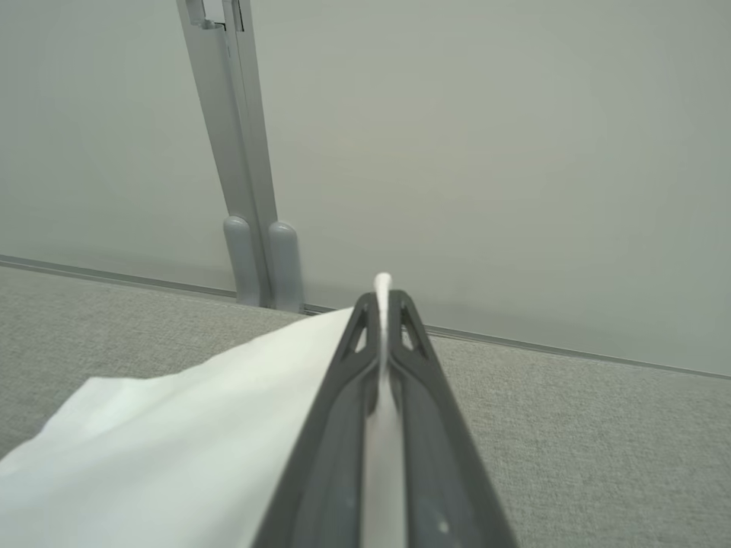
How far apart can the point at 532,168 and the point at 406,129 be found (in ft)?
0.482

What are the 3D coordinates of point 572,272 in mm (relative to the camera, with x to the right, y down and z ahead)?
(267, -2, 480)

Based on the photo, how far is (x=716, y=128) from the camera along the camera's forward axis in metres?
0.361

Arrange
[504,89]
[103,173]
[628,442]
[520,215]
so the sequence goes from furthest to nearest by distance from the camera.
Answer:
1. [103,173]
2. [520,215]
3. [504,89]
4. [628,442]

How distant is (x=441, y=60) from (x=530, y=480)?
0.352 metres

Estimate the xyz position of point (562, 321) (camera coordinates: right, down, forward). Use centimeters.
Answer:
(27.8, 6.7, 52.7)

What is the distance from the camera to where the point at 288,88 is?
0.392 m

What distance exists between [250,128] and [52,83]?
239mm

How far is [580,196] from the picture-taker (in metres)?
0.426

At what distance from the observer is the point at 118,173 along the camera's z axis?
49.4 centimetres

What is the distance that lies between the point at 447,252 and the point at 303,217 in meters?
0.196

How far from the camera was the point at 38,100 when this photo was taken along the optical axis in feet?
1.443

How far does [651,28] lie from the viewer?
0.315 metres

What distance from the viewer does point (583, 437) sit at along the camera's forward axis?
0.204 meters

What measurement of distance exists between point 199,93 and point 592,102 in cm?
40.9

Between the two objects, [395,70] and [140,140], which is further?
[140,140]

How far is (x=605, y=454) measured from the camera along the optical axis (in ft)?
0.646

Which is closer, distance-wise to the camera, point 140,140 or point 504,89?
point 504,89

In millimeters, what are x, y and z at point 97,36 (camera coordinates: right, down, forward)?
(-281, -250, 384)

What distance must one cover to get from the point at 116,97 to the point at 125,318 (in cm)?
31.5

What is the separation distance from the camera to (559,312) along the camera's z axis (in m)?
0.517

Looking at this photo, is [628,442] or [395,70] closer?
[628,442]

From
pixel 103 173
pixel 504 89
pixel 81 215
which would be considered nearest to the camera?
pixel 504 89
